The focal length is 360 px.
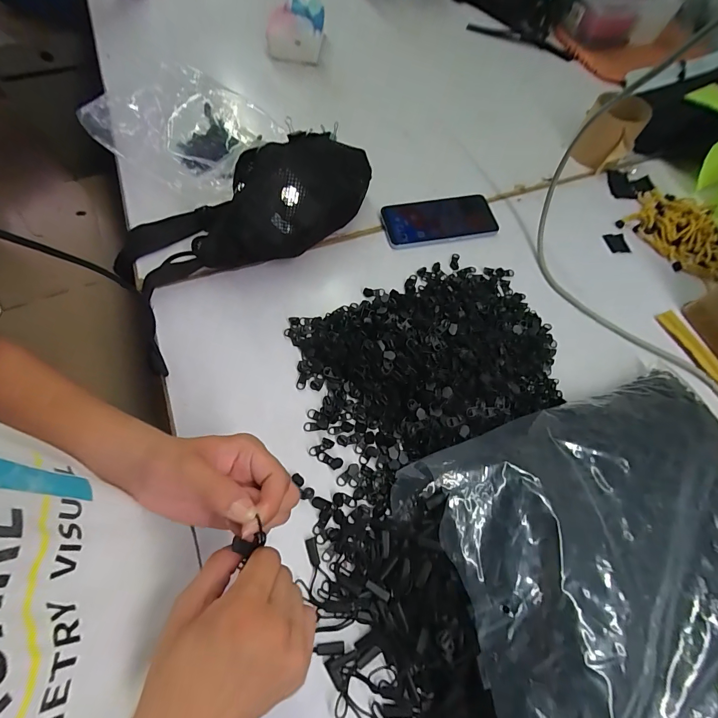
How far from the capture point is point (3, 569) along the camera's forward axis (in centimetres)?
17.6

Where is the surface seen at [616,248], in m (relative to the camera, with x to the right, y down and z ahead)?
(0.384, -0.164, 0.537)

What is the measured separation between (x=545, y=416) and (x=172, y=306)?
43.7cm

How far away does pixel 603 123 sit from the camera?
21.74 inches

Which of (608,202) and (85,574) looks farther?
(608,202)

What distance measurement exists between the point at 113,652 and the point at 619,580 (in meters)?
0.345

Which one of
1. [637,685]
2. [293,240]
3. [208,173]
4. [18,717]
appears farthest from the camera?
[208,173]

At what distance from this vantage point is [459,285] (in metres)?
0.466

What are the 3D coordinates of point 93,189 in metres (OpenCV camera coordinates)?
(-1.107, -0.707, 1.505)

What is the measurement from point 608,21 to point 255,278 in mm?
859

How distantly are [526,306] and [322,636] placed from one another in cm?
43.0

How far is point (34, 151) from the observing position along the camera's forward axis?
5.200ft

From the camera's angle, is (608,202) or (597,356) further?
(608,202)

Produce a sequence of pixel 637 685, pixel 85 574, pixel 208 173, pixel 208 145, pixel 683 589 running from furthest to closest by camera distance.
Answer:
pixel 208 145 → pixel 208 173 → pixel 683 589 → pixel 637 685 → pixel 85 574

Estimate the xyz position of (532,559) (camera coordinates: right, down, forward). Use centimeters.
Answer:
(13.5, 15.6, 28.1)

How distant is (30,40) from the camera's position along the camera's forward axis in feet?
3.838

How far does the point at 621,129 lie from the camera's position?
550mm

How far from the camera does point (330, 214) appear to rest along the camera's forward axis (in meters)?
0.448

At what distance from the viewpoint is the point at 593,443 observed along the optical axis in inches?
13.18

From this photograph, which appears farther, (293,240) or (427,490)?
(293,240)

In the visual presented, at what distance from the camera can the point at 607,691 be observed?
0.240 m

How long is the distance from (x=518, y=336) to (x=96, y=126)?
67.2 centimetres

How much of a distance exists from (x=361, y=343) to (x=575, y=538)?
0.871 feet
